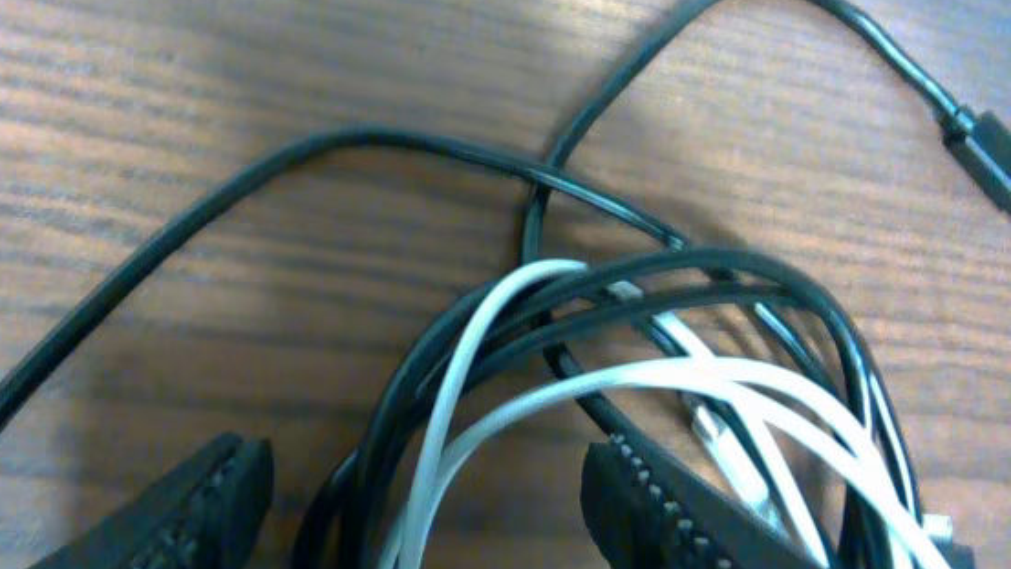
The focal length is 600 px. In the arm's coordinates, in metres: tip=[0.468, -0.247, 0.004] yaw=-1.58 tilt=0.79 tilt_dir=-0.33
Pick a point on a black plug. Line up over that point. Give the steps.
Black plug: pixel (977, 138)
Spot straight below the gripper: (424, 470)
Gap right in the image ≈ 0.167 m
Gap up in the image ≈ 0.090 m
Image right, in the arm's axes = (cos(yaw), sin(yaw)) = (cos(-1.58), sin(-1.58)) = (-0.009, -1.000)
Image up, in the arm's axes = (-sin(yaw), cos(yaw)) = (1.000, -0.009)
Move = gap right * image right + gap up * image up = 0.167 * (-0.009, -1.000) + 0.090 * (1.000, -0.009) = (0.088, -0.168) m
New position = tip + move = (0.468, -0.247) + (0.088, -0.168) = (0.556, -0.415) m
Distance to move = sqrt(0.088^2 + (-0.168)^2) = 0.190 m
Lined up before moving (within 0.02 m)? 0.190 >= 0.02, so no
